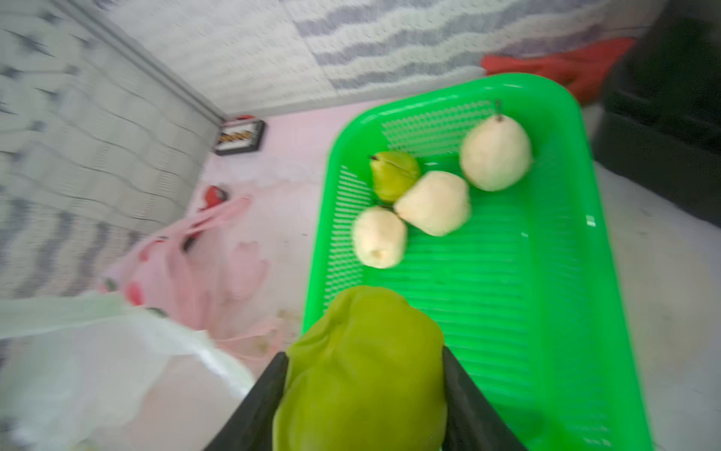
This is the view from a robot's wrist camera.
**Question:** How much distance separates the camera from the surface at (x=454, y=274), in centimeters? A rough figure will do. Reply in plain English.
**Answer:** Relative to the camera, the surface at (x=454, y=274) sits at a depth of 31 centimeters.

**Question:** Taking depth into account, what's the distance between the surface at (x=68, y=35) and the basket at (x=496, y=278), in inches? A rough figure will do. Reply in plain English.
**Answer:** The straight-line distance between the surface at (x=68, y=35) and the basket at (x=496, y=278) is 32 inches.

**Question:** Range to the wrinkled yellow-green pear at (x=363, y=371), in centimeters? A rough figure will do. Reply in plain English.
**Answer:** Measured from the camera, the wrinkled yellow-green pear at (x=363, y=371) is 8 centimeters away.

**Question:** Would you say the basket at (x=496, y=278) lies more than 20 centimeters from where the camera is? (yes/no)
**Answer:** Yes

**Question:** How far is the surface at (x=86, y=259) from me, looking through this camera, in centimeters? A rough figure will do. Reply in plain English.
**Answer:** Along the camera's viewing axis, the surface at (x=86, y=259) is 50 centimeters out.

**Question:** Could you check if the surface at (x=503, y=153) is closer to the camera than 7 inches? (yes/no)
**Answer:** No

